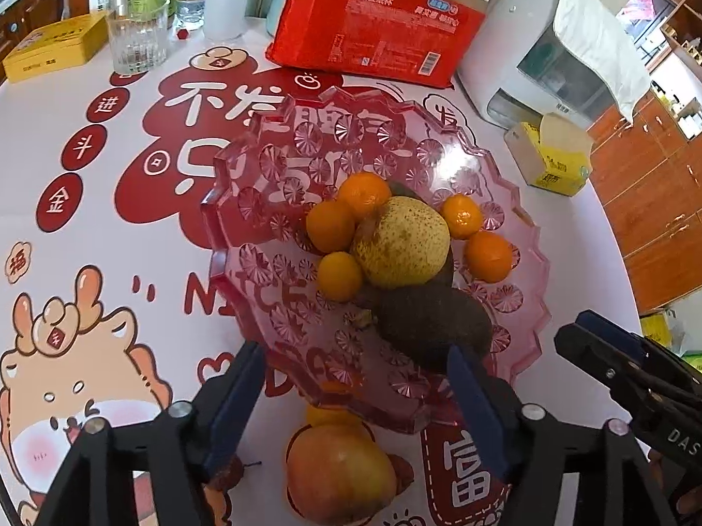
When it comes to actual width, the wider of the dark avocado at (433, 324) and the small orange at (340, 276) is the dark avocado.
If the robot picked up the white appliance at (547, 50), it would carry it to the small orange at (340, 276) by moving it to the left in the frame.
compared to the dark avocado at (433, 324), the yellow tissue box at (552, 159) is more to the right in this shot.
